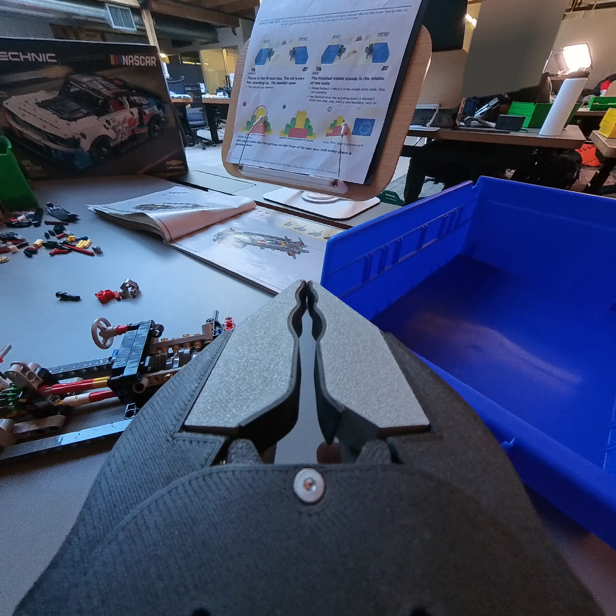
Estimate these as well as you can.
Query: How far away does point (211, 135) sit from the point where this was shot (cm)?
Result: I'd estimate 465.3 cm.
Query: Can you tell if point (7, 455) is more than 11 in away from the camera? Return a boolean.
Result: False
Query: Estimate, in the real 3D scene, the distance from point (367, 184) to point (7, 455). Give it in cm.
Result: Best guess: 45.4 cm.
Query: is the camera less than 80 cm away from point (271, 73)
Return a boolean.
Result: True
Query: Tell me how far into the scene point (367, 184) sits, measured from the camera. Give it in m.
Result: Roughly 0.391 m from the viewpoint.
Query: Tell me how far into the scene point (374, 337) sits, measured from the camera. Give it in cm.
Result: The camera is 9.4 cm from point (374, 337).
